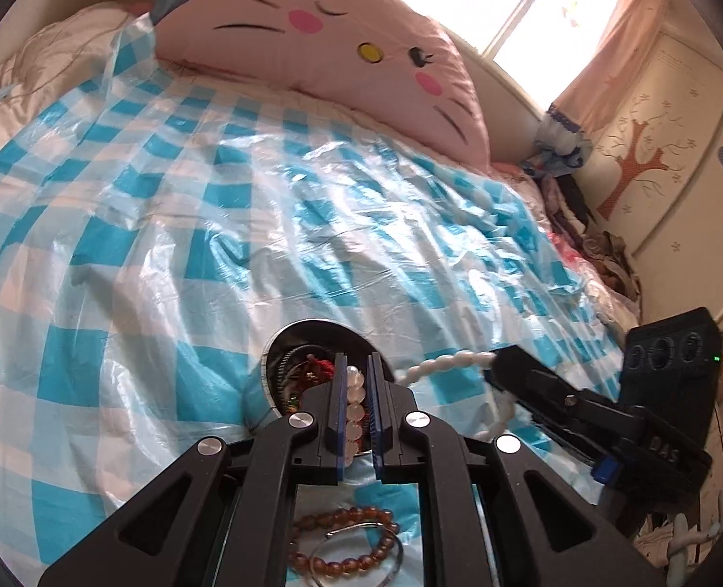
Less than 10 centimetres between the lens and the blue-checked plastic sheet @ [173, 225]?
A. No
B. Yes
A.

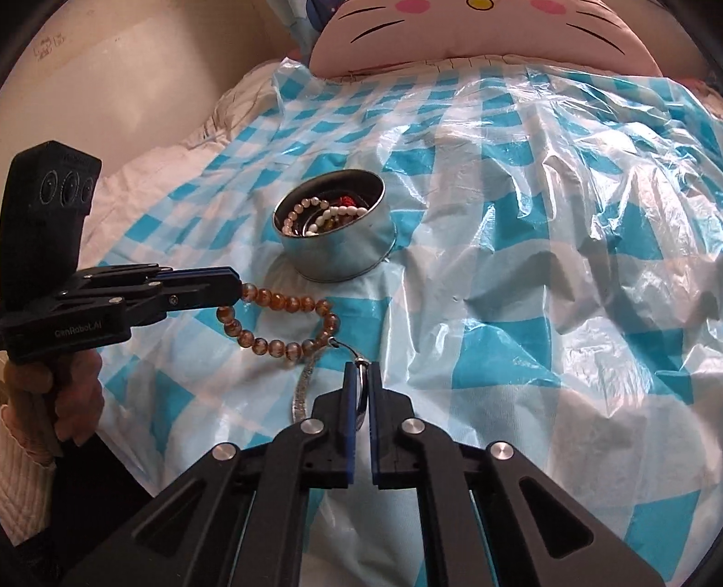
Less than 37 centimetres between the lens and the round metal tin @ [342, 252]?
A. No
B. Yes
B.

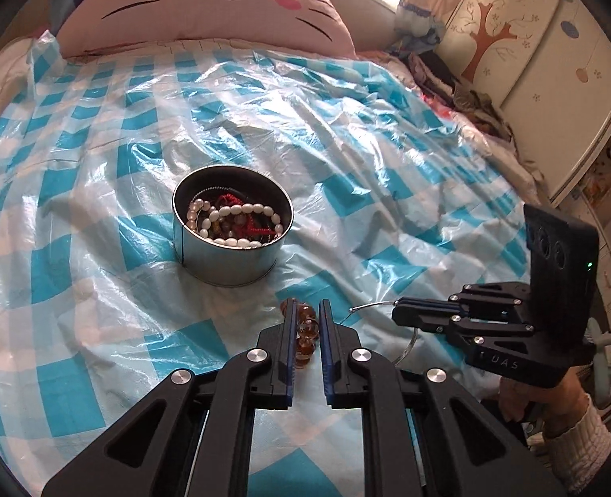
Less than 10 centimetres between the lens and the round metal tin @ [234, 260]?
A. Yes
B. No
B.

